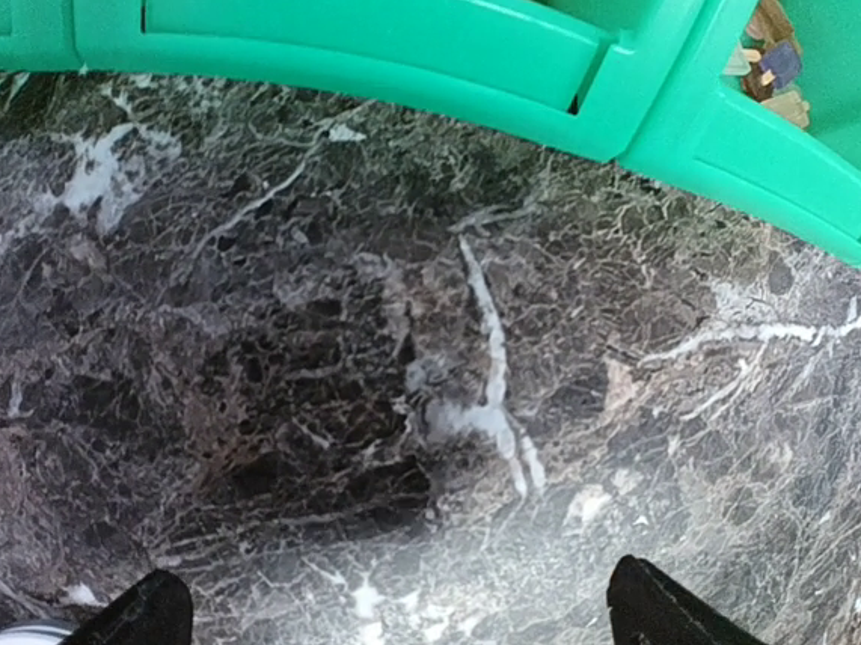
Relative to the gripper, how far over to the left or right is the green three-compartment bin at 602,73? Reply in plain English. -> I'd say 4.0 cm to the right.
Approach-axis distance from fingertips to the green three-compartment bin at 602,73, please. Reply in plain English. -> Still 4.0 cm.
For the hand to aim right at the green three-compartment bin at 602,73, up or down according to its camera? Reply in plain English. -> Up, in the camera frame.
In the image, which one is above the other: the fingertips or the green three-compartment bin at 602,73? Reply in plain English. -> The green three-compartment bin at 602,73 appears above the fingertips in the image.
